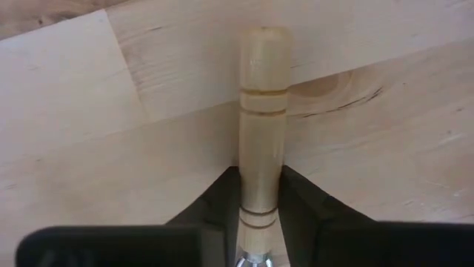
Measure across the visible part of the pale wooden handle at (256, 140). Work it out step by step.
Actual span ~ 1.6 cm
Edge pixels: (239, 140), (283, 141)
Apparent span = sqrt((283 - 239)**2 + (141 - 140)**2) = 44 px
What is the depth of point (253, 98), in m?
0.081
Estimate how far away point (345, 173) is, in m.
0.111
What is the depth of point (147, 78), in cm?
9.5
